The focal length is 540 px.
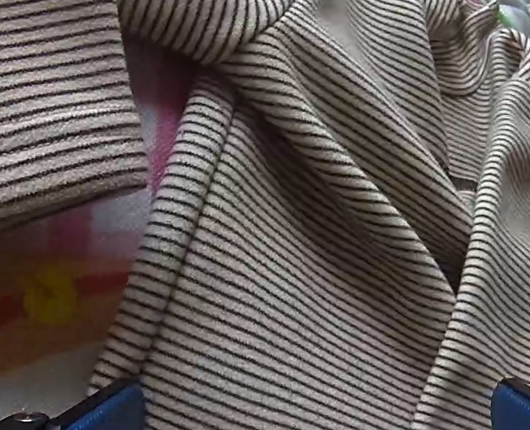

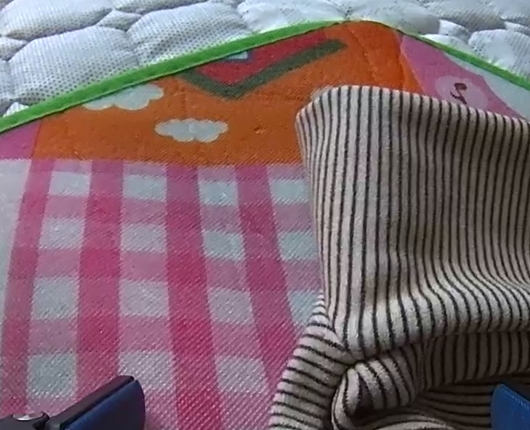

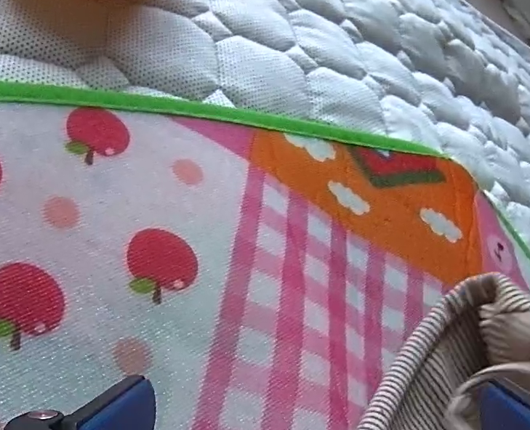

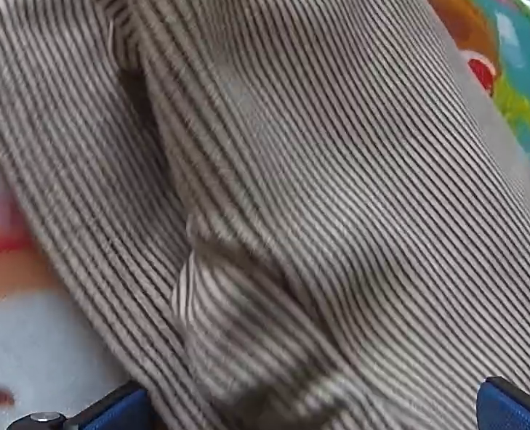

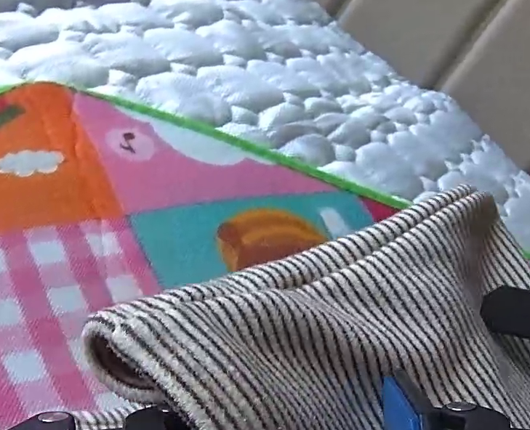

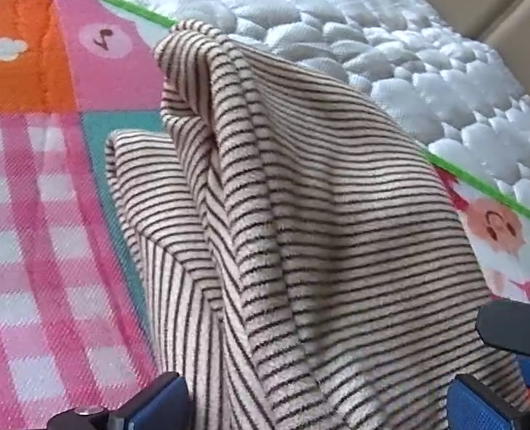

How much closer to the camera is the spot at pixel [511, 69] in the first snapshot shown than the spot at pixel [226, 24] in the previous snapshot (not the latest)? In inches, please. 9.7 inches.
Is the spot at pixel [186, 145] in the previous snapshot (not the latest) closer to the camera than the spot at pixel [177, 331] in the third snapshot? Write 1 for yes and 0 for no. 0
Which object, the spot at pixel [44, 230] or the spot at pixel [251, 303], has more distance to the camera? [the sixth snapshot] The spot at pixel [44, 230].
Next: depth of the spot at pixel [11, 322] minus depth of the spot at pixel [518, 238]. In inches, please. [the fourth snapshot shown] -1.6 inches.
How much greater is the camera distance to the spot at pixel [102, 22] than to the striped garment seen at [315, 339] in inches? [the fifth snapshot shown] 12.6 inches.
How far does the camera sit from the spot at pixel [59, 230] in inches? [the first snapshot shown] 6.0 inches.
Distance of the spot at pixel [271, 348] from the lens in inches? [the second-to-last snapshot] 4.9 inches.
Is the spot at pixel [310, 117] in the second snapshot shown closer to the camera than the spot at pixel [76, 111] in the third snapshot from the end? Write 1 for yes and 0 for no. 0
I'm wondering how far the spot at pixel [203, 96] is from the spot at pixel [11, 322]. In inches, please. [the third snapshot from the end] 3.2 inches.
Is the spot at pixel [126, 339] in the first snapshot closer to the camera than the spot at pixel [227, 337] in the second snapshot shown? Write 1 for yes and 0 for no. 1
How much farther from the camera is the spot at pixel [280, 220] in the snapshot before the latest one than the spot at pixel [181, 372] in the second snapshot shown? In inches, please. 7.3 inches.
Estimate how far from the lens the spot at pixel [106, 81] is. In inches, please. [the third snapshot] 10.4 inches.
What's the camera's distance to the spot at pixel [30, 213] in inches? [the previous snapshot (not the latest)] 10.0 inches.
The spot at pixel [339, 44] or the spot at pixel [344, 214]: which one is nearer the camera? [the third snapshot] The spot at pixel [344, 214].
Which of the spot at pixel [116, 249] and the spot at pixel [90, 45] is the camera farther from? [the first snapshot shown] The spot at pixel [116, 249].
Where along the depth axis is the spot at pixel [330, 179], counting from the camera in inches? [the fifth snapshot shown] 16.3 inches.
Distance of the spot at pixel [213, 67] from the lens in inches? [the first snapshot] 7.2 inches.
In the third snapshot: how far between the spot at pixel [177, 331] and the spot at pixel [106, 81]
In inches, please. 5.3 inches.
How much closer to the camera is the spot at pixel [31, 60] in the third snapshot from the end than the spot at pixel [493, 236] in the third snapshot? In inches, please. 9.8 inches.
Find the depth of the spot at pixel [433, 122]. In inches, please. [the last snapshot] 17.6 inches.
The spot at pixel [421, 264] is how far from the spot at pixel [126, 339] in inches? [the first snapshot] 4.3 inches.
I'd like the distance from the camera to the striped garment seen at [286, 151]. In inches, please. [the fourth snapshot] 6.0 inches.
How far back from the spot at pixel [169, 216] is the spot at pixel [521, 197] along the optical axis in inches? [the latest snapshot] 11.4 inches.
